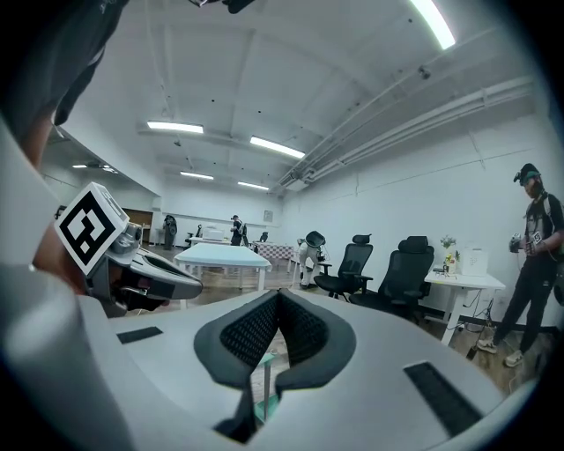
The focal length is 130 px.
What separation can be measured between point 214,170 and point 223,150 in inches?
48.06

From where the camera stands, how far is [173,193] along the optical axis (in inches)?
187.57

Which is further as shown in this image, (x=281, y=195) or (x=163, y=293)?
(x=281, y=195)

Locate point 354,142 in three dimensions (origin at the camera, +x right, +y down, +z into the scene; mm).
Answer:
(1853, -2019, 2723)

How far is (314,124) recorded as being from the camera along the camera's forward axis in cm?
269.5

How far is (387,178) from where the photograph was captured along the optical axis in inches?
84.56

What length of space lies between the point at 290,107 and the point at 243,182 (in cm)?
311.9

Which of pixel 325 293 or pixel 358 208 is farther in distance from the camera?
pixel 358 208

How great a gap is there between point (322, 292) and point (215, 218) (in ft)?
16.44

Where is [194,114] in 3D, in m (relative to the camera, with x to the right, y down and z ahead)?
(-2.121, -2.737, 2.395)

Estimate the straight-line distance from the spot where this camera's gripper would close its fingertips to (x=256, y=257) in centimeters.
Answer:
131.9

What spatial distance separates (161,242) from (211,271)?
3.64 meters

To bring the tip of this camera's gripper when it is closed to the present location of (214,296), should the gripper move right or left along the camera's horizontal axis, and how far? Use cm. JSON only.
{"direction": "left", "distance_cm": 99.1}

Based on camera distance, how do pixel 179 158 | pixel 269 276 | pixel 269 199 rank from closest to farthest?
pixel 269 276 < pixel 179 158 < pixel 269 199

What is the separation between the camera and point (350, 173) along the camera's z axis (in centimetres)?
306.7

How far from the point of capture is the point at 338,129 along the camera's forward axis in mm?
2591

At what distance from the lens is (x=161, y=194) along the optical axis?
4515mm

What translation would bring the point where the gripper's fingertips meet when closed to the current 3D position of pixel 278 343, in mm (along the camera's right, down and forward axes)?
(-8, 1064, 878)

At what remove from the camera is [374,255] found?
2260 millimetres

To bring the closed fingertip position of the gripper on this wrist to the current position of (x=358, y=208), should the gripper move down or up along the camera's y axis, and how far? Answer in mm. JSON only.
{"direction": "up", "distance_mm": 410}

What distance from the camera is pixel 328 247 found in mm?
3511

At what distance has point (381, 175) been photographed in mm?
2275

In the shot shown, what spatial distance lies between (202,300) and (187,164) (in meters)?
5.19

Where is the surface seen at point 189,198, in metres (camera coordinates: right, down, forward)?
(-3.899, -1.089, 5.030)

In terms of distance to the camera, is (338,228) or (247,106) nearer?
(247,106)

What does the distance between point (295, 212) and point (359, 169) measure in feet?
9.88

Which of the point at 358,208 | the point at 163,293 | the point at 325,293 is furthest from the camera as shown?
the point at 358,208
